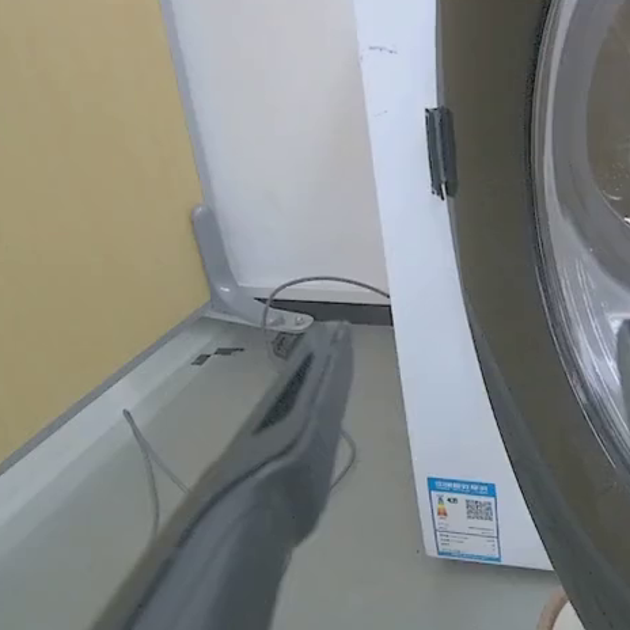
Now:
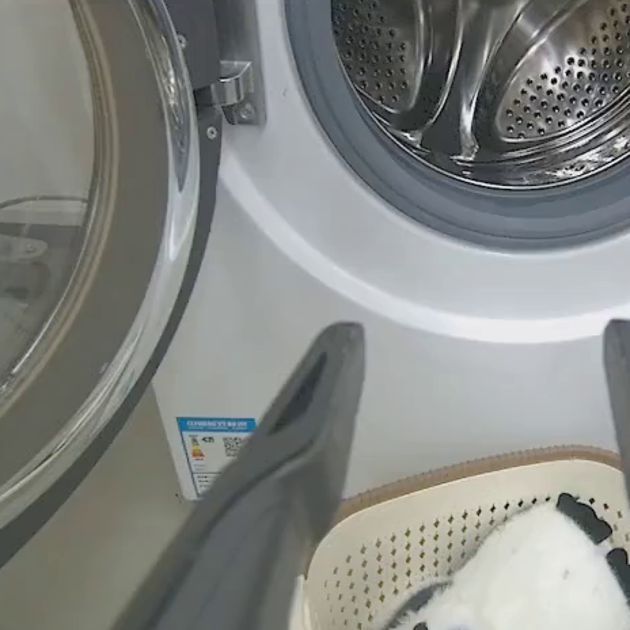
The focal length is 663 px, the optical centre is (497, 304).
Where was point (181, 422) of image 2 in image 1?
[430, 482]
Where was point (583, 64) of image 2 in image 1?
out of view
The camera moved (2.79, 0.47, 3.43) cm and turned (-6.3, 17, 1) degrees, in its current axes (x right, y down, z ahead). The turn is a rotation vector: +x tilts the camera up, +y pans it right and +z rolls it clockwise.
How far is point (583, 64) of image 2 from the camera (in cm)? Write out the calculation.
In image 1: out of view, so can't triangulate
Estimated depth ≈ 79.1 cm
